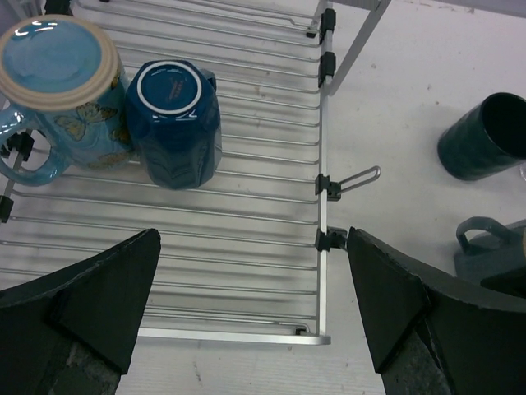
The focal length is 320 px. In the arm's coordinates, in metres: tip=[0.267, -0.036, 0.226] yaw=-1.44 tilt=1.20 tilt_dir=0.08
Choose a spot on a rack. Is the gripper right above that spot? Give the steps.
Rack: pixel (242, 275)
Going straight down, the gripper lands at: (229, 291)
Gap right in the picture ≈ 0.013 m
Gap up in the picture ≈ 0.017 m
Picture right, in the arm's axes = (cos(yaw), sin(yaw)) = (cos(-1.44), sin(-1.44)) = (0.130, -0.991)
Picture up, in the arm's axes = (-sin(yaw), cos(yaw)) = (0.991, 0.130)
Move = gap right × picture right + gap up × picture up = 0.013 × (0.130, -0.991) + 0.017 × (0.991, 0.130) = (0.019, -0.011) m
Goal = tip + move = (0.267, -0.036) + (0.019, -0.011) = (0.286, -0.047) m
Length of the move = √(0.019² + (-0.011)²) = 0.022 m
Lined up (within 0.02 m)? 0.022 ≥ 0.02, so no
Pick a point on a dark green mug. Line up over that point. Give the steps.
Dark green mug: pixel (485, 144)
Going straight down, the gripper lands at: (229, 291)
Gap right in the picture ≈ 0.282 m
Gap up in the picture ≈ 0.159 m
Picture right, in the arm's axes = (cos(yaw), sin(yaw)) = (cos(-1.44), sin(-1.44)) = (0.130, -0.991)
Picture up, in the arm's axes = (-sin(yaw), cos(yaw)) = (0.991, 0.130)
Move = gap right × picture right + gap up × picture up = 0.282 × (0.130, -0.991) + 0.159 × (0.991, 0.130) = (0.194, -0.259) m
Goal = tip + move = (0.267, -0.036) + (0.194, -0.259) = (0.461, -0.295) m
Length of the move = √(0.194² + (-0.259)²) = 0.324 m
Lined up to begin with (within 0.02 m)? 0.324 ≥ 0.02, so no
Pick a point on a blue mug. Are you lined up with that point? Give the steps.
Blue mug: pixel (173, 107)
Going straight down, the gripper lands at: (229, 291)
Gap right in the picture ≈ -0.052 m
Gap up in the picture ≈ 0.115 m
Picture right, in the arm's axes = (cos(yaw), sin(yaw)) = (cos(-1.44), sin(-1.44)) = (0.130, -0.991)
Picture up, in the arm's axes = (-sin(yaw), cos(yaw)) = (0.991, 0.130)
Move = gap right × picture right + gap up × picture up = -0.052 × (0.130, -0.991) + 0.115 × (0.991, 0.130) = (0.107, 0.066) m
Goal = tip + move = (0.267, -0.036) + (0.107, 0.066) = (0.374, 0.030) m
Length of the move = √(0.107² + 0.066²) = 0.126 m
Lined up (within 0.02 m)? 0.126 ≥ 0.02, so no
